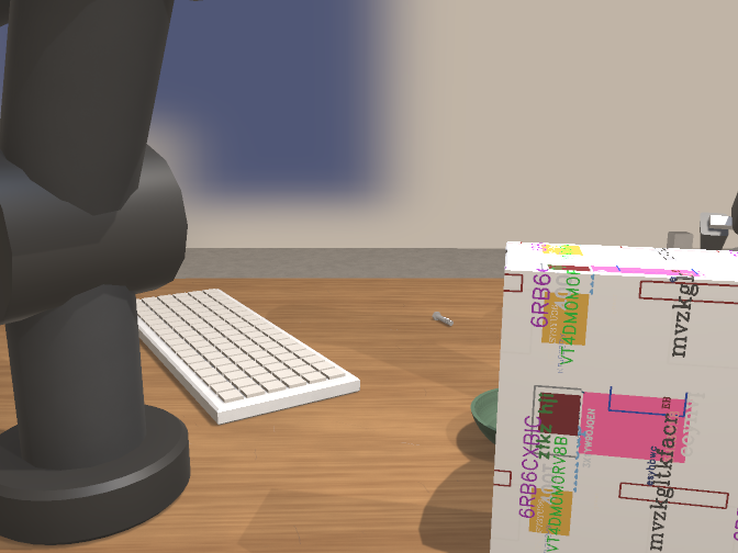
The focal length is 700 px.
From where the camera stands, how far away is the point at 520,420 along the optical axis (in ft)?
0.879

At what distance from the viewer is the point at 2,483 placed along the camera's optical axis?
403 millimetres

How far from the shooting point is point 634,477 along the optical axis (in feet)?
0.867

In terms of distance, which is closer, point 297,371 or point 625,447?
point 625,447

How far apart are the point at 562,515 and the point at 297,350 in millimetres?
427

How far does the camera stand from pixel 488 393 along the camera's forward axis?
548mm

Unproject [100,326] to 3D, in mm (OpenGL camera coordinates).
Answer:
(-156, -29, -409)

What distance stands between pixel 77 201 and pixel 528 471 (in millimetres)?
269

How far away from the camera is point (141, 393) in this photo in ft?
1.479

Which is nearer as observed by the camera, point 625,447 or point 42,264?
point 625,447

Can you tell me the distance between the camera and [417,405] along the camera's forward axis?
592 mm

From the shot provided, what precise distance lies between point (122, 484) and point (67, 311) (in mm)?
106

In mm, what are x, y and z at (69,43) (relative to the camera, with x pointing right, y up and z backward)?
(-141, 110, -332)

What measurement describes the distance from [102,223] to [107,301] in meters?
0.049

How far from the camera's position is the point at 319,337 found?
76.4 centimetres

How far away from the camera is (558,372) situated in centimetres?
26.0

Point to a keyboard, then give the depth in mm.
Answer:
(235, 357), 655 mm
